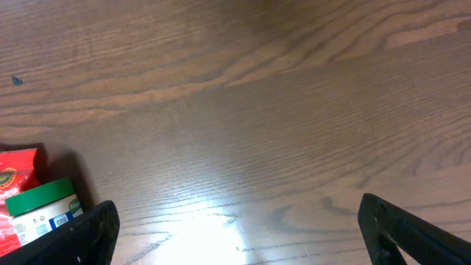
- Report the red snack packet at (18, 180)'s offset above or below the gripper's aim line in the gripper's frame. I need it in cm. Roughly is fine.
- 11cm down.
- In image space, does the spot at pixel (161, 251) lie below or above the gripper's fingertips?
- Below.
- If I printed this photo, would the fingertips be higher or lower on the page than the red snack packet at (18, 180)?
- Lower.
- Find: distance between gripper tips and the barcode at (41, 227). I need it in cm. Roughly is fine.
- About 29cm.
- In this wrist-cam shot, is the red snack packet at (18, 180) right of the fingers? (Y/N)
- N.
